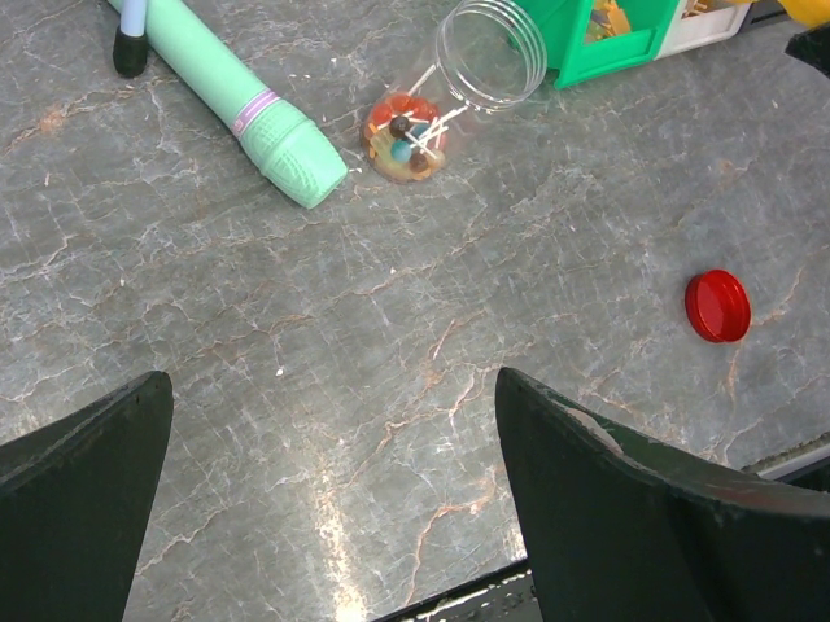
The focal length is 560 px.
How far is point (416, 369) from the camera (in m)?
0.38
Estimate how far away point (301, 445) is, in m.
0.34
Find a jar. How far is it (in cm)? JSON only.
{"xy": [476, 71], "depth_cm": 30.2}
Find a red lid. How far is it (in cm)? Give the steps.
Pixel: (716, 303)
Edges: (706, 272), (729, 341)
Size in pixels = √((729 − 706)² + (341 − 272)²) = 73 px
True size ≈ 6.2 cm
Depth = focal length × true size ÷ size in pixels = 560 × 6.2 ÷ 73 = 47.6 cm
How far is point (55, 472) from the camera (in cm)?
8.7
